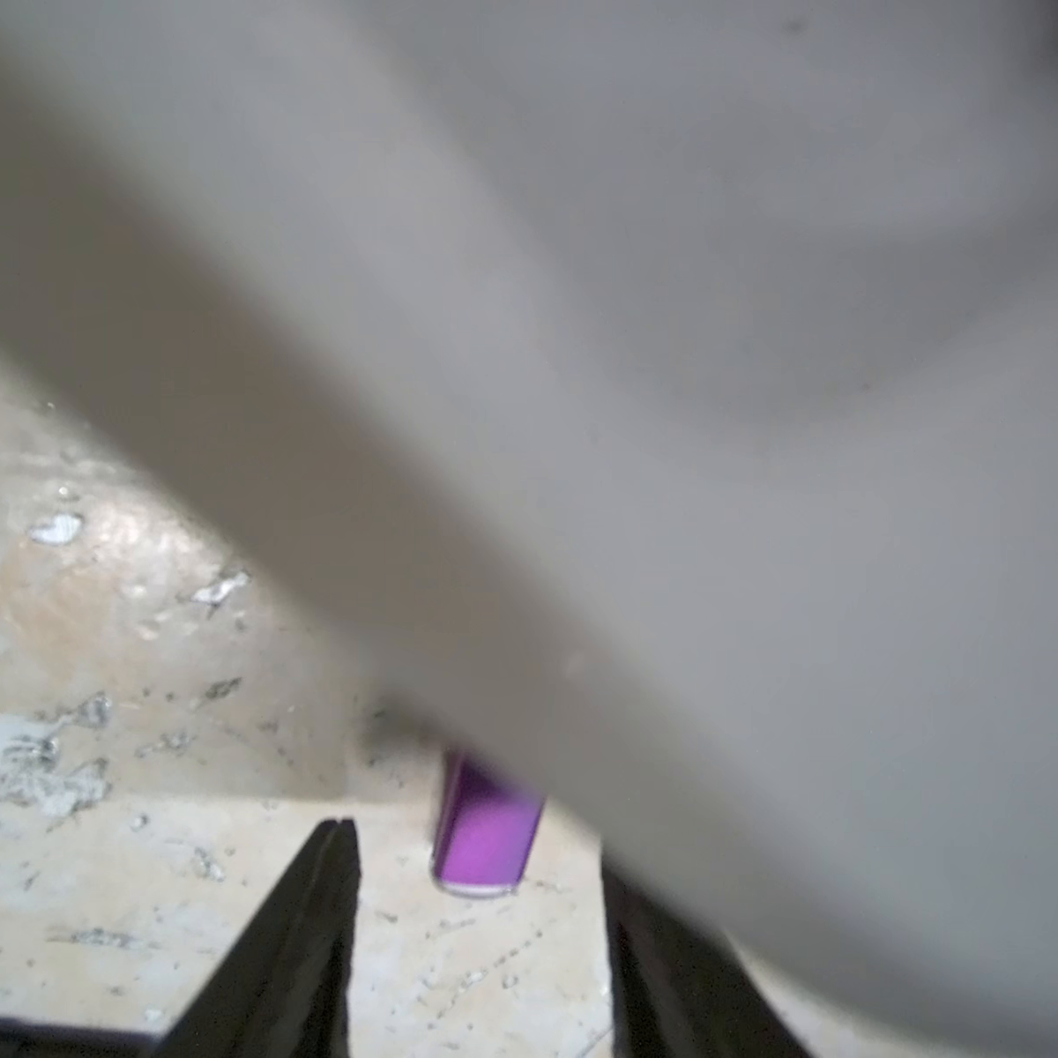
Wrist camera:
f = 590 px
the purple drive width, estimated	1.7 cm
the purple drive distance from lens	10.2 cm
